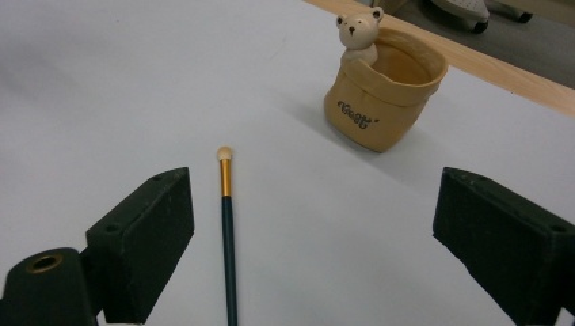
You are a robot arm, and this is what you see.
Operator: What's the depth to the spot at pixel column 365, row 306?
Robot: 189mm
Operator: How much distance separates the camera from the spot at pixel column 300, row 135?
Robot: 271mm
Operator: Estimate the distance between the camera and the spot at pixel column 106, row 75.
Robot: 305mm
Operator: Tell me if the spot at pixel column 392, row 211 is beyond 530mm from the camera.
Robot: No
Operator: What distance separates the spot at pixel column 224, row 151 from the camera?
Robot: 248mm
Operator: What's the distance to the spot at pixel column 103, row 268 from the camera position?
Robot: 62mm
Operator: I need the actual distance from the spot at pixel column 365, row 306 to the spot at pixel column 106, row 75, not the on-screen one.
Robot: 322mm
